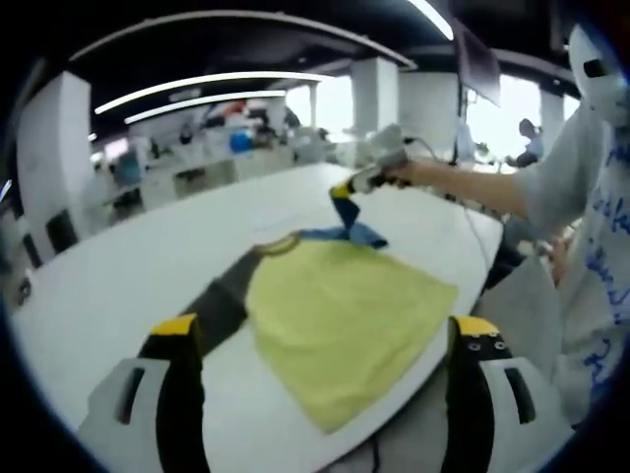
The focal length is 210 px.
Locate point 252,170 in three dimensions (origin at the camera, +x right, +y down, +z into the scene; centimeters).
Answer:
(-85.9, -72.9, 239.5)

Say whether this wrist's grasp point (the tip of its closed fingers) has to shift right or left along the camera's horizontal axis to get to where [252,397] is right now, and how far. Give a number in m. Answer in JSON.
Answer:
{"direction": "left", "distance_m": 0.096}

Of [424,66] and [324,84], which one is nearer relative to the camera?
[424,66]

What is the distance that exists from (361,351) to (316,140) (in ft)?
8.00

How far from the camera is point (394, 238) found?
565 millimetres

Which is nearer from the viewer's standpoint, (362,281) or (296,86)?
(362,281)

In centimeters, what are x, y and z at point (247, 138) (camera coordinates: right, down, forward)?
(-93.6, -114.7, 231.6)

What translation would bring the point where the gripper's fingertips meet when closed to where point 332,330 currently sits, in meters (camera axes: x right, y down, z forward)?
(0.018, 0.115, 0.196)

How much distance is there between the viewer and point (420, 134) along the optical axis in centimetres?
432.7

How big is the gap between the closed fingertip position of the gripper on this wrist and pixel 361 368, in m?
0.21

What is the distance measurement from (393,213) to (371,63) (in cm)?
448.8

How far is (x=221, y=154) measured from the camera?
2.23 m

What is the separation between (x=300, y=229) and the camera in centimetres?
62.5

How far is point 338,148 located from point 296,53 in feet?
10.06

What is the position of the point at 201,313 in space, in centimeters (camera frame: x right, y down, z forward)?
(-23.7, 16.2, 33.6)

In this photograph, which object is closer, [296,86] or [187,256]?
[187,256]

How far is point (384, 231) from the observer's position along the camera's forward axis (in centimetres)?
60.3

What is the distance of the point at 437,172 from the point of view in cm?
33.3

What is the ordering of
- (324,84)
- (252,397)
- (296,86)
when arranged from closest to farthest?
(252,397), (324,84), (296,86)

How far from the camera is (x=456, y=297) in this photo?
35.6cm

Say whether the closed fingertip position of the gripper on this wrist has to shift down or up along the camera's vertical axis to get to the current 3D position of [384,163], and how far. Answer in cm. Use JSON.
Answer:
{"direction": "up", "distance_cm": 17.5}

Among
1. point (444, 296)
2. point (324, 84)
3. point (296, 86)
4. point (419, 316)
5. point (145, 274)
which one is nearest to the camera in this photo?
point (419, 316)

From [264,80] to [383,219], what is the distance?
21.403 feet

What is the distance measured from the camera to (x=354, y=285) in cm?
41.2

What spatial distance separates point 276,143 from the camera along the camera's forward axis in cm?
256.9

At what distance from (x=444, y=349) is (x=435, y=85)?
5428mm

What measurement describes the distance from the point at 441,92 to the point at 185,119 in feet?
22.50
